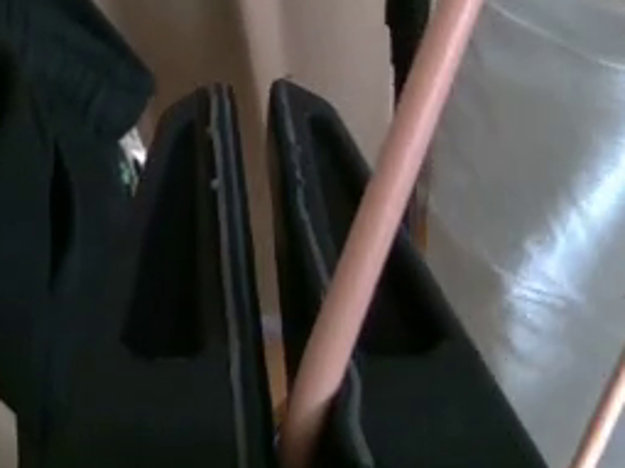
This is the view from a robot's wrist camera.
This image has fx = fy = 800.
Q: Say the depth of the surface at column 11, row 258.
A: 22.8 centimetres
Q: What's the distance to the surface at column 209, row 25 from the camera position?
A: 79.2 centimetres
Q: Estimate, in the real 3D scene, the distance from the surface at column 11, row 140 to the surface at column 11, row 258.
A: 4.1 centimetres
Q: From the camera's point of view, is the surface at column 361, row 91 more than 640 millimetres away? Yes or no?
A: yes
